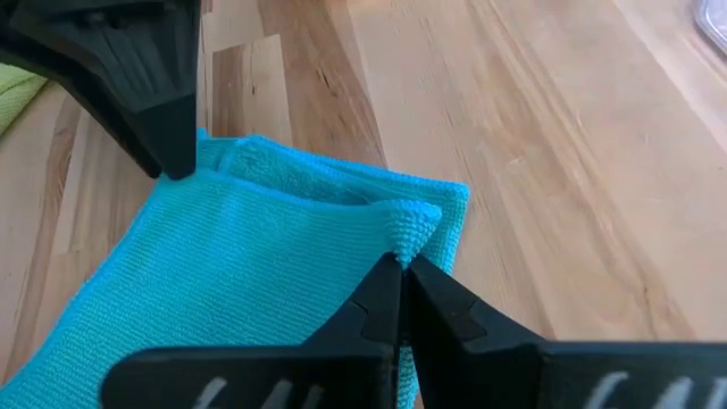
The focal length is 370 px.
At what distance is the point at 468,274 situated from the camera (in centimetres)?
14.7

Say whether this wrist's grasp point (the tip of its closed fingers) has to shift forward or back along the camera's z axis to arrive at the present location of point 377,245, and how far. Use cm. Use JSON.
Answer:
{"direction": "forward", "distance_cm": 3.0}

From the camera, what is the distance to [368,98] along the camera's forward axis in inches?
7.53

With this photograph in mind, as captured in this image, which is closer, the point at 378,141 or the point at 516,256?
the point at 516,256

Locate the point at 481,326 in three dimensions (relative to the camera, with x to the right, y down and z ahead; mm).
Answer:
(20, 21, 63)

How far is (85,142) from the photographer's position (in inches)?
8.43

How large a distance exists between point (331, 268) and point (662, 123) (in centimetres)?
15.5

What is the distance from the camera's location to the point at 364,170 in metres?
0.164

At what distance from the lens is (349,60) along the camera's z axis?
0.204m

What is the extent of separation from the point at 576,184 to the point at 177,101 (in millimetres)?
170

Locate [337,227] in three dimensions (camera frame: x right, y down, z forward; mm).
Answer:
(-12, 9, 148)

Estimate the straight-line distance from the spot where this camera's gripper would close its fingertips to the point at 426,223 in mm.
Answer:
26

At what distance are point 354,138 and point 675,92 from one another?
146mm

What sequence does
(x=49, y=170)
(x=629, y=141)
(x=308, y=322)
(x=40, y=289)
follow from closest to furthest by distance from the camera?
(x=308, y=322), (x=629, y=141), (x=40, y=289), (x=49, y=170)

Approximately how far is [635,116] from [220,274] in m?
0.192

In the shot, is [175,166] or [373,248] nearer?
[373,248]

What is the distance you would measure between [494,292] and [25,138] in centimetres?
28.3

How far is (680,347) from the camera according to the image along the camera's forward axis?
3.5 centimetres

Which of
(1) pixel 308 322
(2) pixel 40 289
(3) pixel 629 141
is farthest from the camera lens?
(2) pixel 40 289

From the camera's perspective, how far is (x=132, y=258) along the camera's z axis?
0.161 m

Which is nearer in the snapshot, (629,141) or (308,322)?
(308,322)

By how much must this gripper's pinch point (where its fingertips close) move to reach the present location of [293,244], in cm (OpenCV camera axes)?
(-4.1, -0.3, 4.2)

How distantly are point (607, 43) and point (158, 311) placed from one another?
0.239 m

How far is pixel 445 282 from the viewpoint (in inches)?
3.30

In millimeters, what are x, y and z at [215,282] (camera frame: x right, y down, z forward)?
(-62, 31, 151)

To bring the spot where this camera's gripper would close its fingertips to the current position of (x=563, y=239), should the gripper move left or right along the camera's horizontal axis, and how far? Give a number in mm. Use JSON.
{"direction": "right", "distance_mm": 68}

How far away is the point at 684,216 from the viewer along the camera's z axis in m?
0.141
